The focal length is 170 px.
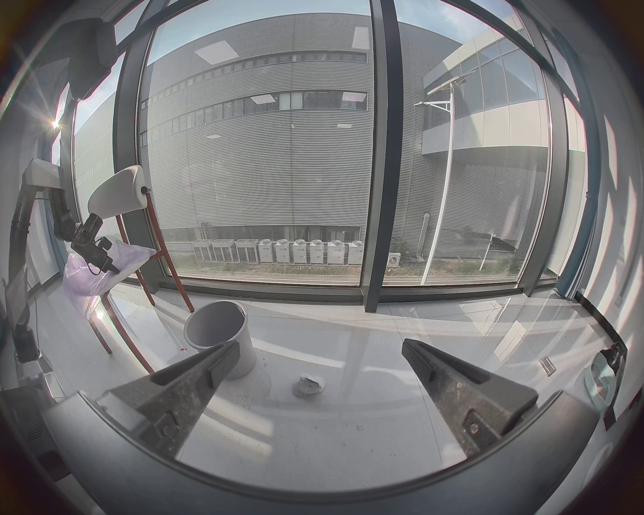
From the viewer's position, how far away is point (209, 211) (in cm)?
84.4

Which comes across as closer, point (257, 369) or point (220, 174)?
point (257, 369)

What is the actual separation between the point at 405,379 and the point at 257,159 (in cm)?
114.1

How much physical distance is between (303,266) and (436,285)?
852mm

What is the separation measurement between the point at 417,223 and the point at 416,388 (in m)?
0.755

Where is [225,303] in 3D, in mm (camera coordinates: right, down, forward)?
(-365, 176, 607)

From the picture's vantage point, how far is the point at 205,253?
3.134 ft

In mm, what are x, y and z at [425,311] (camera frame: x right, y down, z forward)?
(590, 306, 875)

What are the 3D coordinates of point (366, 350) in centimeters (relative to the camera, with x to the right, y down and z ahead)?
(19.2, 39.5, 67.8)

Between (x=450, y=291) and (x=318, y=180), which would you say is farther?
(x=450, y=291)

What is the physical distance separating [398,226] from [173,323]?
130.9 cm

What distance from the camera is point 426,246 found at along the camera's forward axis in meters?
0.881

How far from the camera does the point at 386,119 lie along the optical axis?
516 mm

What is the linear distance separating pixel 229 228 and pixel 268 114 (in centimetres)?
61.1

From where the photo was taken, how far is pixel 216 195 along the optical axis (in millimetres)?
810

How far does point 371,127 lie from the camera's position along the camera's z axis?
66.5cm

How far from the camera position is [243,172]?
30.02 inches

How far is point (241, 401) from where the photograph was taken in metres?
0.462

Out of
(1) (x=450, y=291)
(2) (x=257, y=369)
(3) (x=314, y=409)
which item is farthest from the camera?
(1) (x=450, y=291)

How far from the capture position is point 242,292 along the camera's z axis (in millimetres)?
966

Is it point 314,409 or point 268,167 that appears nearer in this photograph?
point 314,409

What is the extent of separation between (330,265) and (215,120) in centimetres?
97.7

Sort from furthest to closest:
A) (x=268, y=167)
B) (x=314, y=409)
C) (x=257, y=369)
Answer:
(x=268, y=167) > (x=257, y=369) > (x=314, y=409)
